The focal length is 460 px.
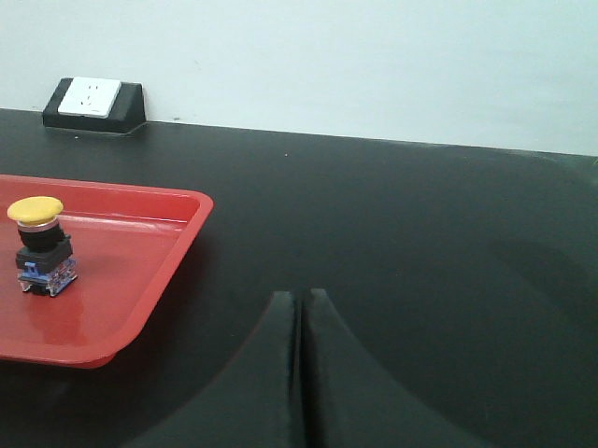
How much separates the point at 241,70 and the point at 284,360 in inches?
30.89

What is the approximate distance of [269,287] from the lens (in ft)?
1.36

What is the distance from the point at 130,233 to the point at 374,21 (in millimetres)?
520

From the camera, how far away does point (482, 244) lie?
50.0cm

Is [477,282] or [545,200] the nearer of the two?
[477,282]

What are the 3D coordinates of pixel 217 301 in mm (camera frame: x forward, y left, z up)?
(395, 69, -76)

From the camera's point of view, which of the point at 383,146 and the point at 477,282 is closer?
the point at 477,282

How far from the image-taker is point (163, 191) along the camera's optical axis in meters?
0.52

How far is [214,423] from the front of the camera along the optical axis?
0.214 feet

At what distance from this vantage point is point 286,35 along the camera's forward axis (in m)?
0.78

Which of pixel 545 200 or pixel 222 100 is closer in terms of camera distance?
pixel 545 200

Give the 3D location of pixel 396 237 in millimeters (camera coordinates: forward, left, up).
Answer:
(504, -105, -28)

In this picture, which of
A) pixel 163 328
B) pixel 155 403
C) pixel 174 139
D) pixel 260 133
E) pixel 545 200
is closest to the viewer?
pixel 155 403

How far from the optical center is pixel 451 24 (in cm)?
75.1

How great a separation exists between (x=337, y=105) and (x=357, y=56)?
0.09 m

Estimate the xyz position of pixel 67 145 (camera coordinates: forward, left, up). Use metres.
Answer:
(0.728, 0.358, 0.104)

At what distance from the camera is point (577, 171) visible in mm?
725

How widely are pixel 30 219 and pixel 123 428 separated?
0.572 feet

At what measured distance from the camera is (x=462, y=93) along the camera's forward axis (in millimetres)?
796

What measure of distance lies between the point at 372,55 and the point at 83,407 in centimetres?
66.9

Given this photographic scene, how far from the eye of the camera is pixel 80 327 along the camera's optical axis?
0.36 meters

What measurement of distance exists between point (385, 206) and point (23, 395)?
41.1cm

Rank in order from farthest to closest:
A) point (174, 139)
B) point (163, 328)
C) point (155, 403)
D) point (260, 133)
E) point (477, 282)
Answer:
1. point (260, 133)
2. point (174, 139)
3. point (477, 282)
4. point (163, 328)
5. point (155, 403)
